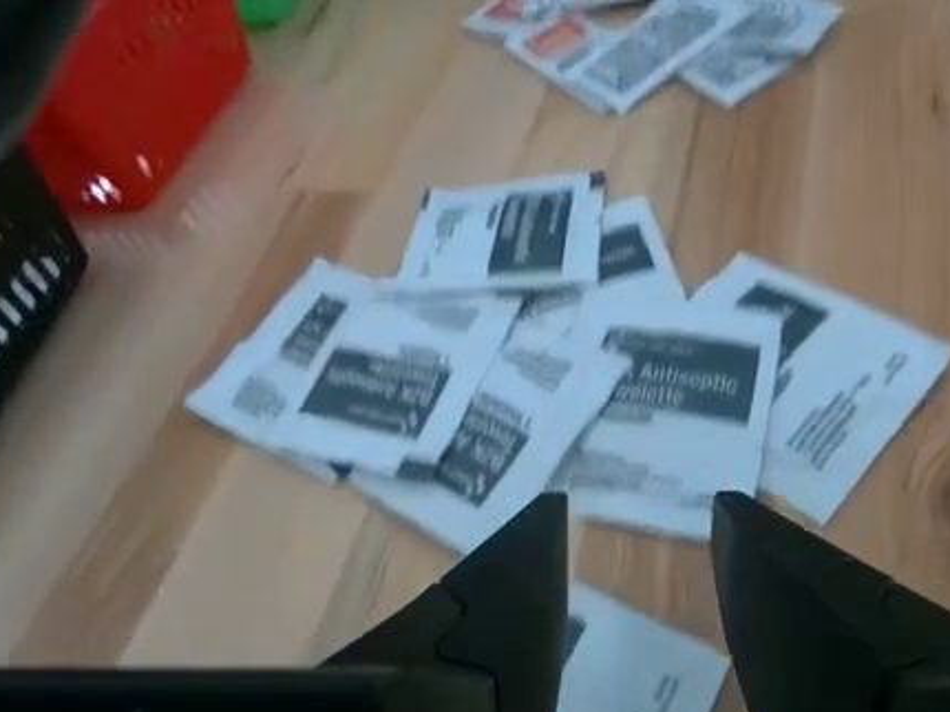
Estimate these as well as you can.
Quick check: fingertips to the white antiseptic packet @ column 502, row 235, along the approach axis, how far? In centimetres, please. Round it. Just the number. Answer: 10
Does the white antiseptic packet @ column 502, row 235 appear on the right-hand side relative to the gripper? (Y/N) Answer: N
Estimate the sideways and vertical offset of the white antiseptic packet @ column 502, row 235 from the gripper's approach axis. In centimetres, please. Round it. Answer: 3 left, 3 up
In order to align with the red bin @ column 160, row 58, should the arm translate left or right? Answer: left
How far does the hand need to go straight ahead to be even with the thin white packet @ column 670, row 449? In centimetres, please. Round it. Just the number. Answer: 4
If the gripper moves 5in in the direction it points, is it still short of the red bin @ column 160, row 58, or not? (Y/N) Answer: Y
